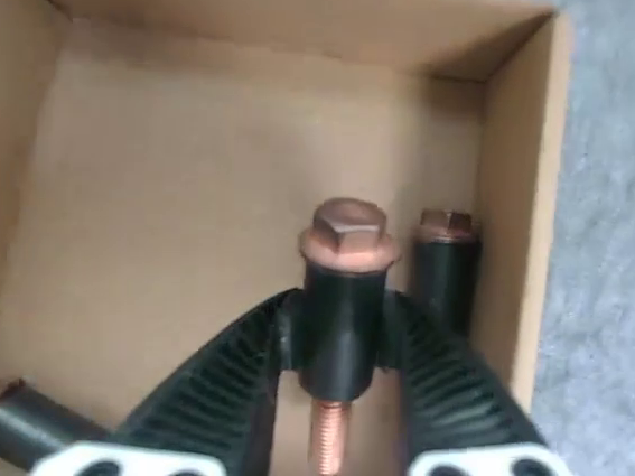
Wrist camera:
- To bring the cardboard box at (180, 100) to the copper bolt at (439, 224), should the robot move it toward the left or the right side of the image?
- Right.
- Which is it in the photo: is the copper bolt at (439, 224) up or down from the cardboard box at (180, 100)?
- Down.
